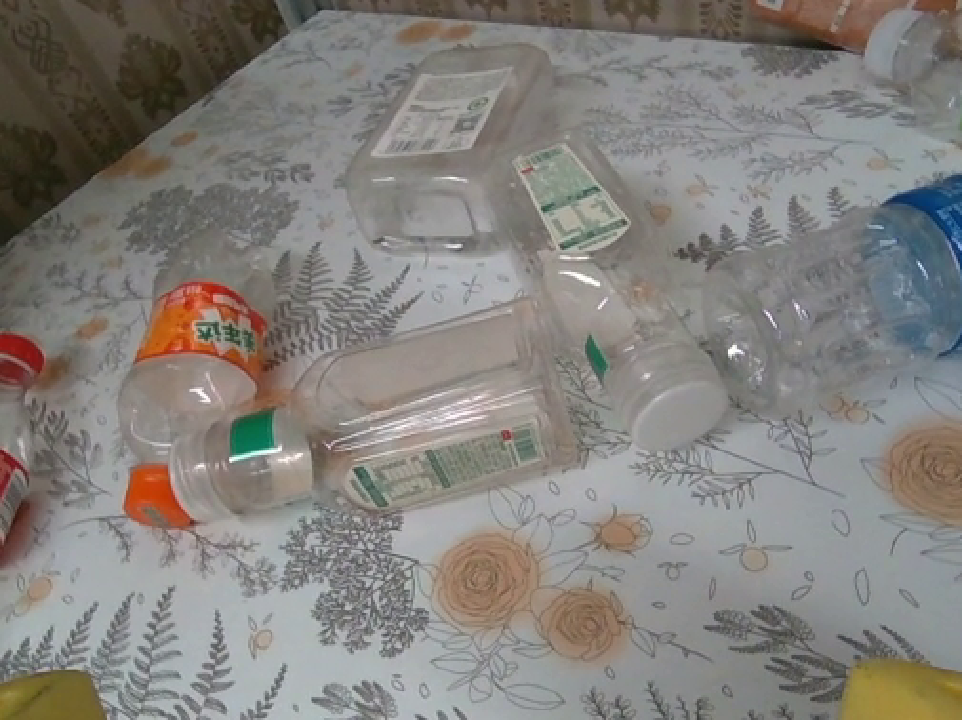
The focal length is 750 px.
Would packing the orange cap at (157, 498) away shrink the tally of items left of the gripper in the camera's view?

yes

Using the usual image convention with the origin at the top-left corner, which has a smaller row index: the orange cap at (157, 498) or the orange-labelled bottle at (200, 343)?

the orange-labelled bottle

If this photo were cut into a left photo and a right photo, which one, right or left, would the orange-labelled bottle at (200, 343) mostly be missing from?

right

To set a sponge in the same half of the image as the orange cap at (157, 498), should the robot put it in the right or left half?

left

